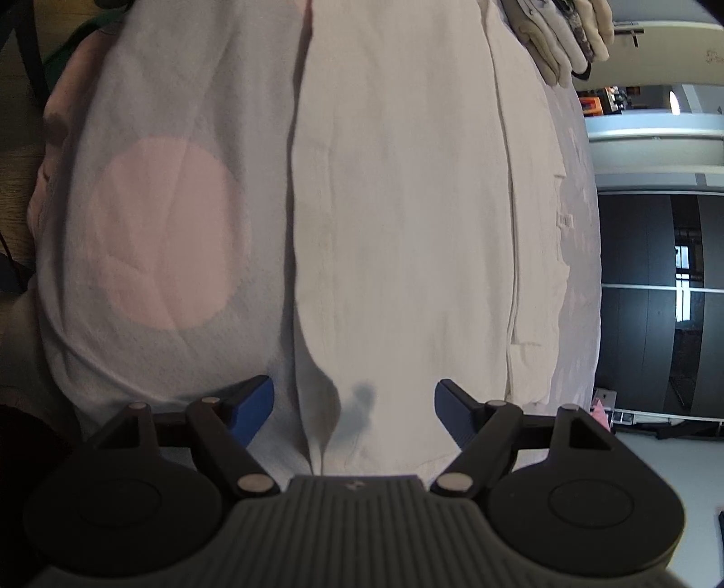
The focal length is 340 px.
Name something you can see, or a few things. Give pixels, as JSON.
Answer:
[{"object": "dark wardrobe", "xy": [655, 294]}]

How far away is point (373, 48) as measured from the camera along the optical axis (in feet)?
0.545

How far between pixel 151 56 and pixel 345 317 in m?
0.149

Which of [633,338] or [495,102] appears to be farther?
[633,338]

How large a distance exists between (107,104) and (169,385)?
10.7cm

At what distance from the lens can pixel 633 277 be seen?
5.773 ft

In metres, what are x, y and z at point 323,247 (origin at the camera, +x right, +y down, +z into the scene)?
(-0.016, -0.027, 0.151)

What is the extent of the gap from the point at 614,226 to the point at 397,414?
99.49 inches

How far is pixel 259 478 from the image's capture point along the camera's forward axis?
0.057 m

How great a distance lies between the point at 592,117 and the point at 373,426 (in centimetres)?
413.0

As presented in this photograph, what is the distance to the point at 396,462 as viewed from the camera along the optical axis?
19.6 centimetres

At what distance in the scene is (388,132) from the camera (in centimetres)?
17.8

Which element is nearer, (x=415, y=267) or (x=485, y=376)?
(x=415, y=267)

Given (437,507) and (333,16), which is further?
(333,16)

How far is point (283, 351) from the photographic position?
141 mm

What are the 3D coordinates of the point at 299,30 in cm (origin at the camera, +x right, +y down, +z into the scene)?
(-3.1, -14.3, 13.0)

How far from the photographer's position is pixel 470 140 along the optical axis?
249mm

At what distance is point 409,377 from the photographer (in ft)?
0.650
